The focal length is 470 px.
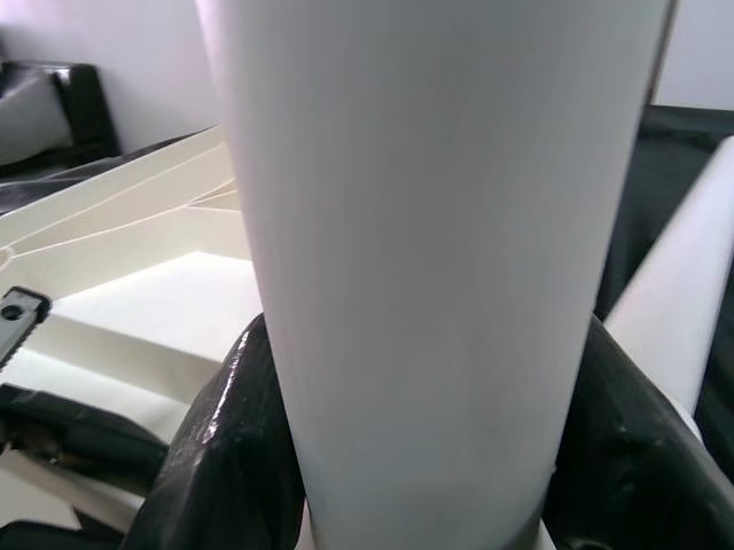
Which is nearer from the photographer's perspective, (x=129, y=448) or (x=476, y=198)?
(x=476, y=198)

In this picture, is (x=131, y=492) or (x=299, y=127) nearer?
(x=299, y=127)

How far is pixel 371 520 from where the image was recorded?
0.06 meters

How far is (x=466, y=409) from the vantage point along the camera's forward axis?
53mm

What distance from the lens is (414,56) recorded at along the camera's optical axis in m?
0.04

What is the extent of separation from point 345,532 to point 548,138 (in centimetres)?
5.7

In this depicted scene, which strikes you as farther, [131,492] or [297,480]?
[131,492]

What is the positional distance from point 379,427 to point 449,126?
0.115ft

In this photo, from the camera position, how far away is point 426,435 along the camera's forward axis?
0.05 meters

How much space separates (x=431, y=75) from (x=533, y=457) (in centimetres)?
4.7

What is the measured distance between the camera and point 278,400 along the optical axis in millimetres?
60

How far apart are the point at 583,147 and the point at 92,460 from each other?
0.501 ft

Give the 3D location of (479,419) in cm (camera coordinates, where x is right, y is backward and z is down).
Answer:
(1.3, -5.3, 1.8)

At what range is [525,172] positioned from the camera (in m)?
0.05

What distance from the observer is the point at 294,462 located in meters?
0.06

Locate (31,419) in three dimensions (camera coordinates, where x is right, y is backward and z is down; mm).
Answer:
(-102, -137, 46)

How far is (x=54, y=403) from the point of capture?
0.14 meters

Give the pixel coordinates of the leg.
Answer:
(436, 228)
